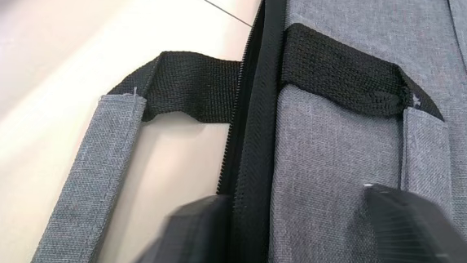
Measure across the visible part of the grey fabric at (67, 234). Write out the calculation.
Real size ≈ 1.5 cm
Opposite edges: (47, 227), (98, 245)
Size in the image = √((98 − 47)² + (245 − 227)²) = 54 px
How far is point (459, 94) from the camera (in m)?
0.136
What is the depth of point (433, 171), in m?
0.107
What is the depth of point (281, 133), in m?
0.100
